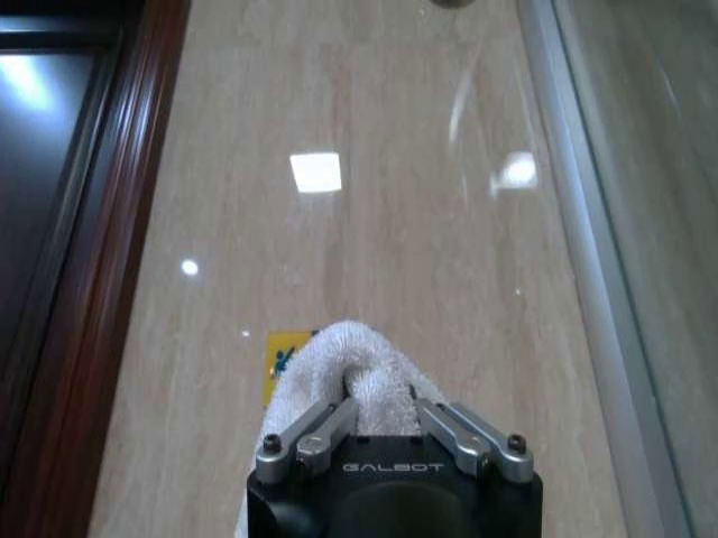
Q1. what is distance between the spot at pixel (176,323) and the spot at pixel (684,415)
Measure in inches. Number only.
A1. 20.1

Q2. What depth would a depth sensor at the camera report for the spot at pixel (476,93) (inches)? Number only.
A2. 19.8

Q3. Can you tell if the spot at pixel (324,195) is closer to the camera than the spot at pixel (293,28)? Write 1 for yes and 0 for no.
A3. 1

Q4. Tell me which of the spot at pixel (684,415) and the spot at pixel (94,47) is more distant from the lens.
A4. spot at pixel (94,47)

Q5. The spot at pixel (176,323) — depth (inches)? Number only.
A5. 16.1

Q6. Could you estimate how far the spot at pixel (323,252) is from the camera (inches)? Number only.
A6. 17.1

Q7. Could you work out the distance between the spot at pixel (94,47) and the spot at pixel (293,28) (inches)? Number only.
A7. 15.6

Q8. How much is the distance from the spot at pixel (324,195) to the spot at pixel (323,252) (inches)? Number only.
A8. 2.4

